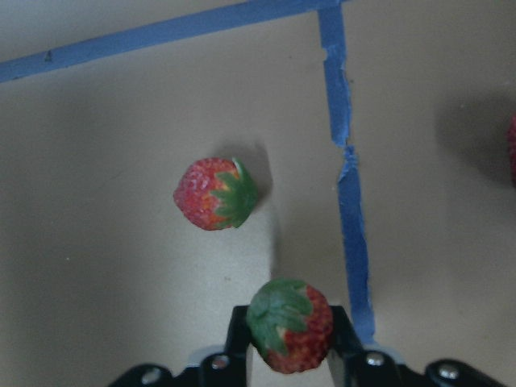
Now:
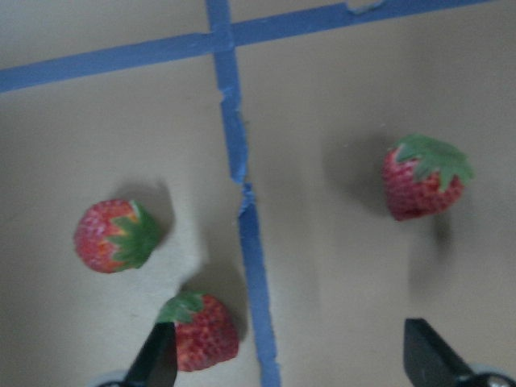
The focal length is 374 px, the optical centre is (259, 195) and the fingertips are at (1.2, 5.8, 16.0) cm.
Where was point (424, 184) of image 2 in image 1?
out of view
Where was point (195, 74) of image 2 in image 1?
[298, 32]
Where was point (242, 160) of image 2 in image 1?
[345, 122]
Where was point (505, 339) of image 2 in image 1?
out of view
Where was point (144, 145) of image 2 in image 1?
[244, 105]
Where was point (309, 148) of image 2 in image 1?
[420, 110]
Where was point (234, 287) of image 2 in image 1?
[330, 258]
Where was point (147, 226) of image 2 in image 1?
[248, 184]
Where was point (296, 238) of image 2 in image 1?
[401, 207]
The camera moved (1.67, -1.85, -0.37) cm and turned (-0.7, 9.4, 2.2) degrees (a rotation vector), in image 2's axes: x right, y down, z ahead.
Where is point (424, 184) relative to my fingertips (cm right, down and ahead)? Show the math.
In image 1: out of view, so can't triangulate
Estimated depth ≈ 13.6 cm
Right of the camera = (x - centre x) · depth / focal length = (424 - 259) · 13.6 / 374 = 6.0 cm
Down from the camera = (y - centre y) · depth / focal length = (184 - 195) · 13.6 / 374 = -0.4 cm
Offset = (right, down, depth) - fingertips = (6.0, -0.4, 13.6) - (1.2, 5.8, 16.0) = (4.8, -6.2, -2.4) cm
If I closed now, would that point be between the fingertips? no
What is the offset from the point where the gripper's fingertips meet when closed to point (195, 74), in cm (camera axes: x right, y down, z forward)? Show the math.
In image 1: (298, 32)
Lens distortion: small
Corrected for the turn = (298, 32) rotated by (0.7, -9.4, -2.2) degrees = (230, 27)
Parallax in y = 27 - 74 = -47 px
Pixels from centre = 27 - 195 = -168 px
Depth = (focal length · move down - pixels from centre · move ahead) / parallax = (374 · (-1.85) - (-168) · (-0.37)) / (-47) = (-691.9 - 62.16) / (-47) = -754.06 / (-47) = 16.0 cm
Right of the camera = (x - centre x) · depth / focal length = (195 - 259) · 16.0 / 374 = -2.7 cm
Down from the camera = (y - centre y) · depth / focal length = (74 - 195) · 16.0 / 374 = -5.2 cm
Offset = (right, down, depth) - fingertips = (-2.7, -5.2, 16.0) - (1.2, 5.8, 16.0) = (-3.9, -11.0, 0.0) cm
If I closed now, would that point be between the fingertips? no
